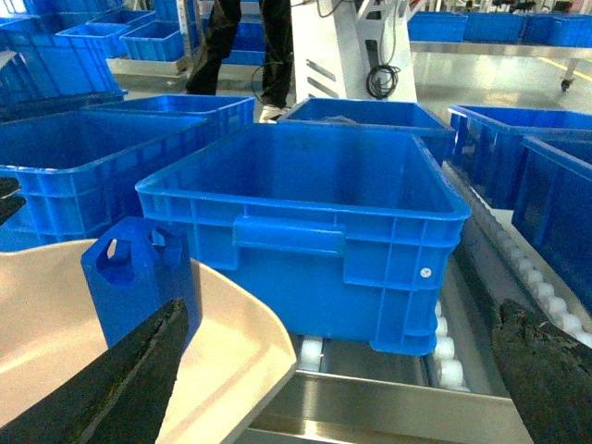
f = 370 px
The gap between the jaw tips and the rollers @ [444, 355] is about 14.0 inches.
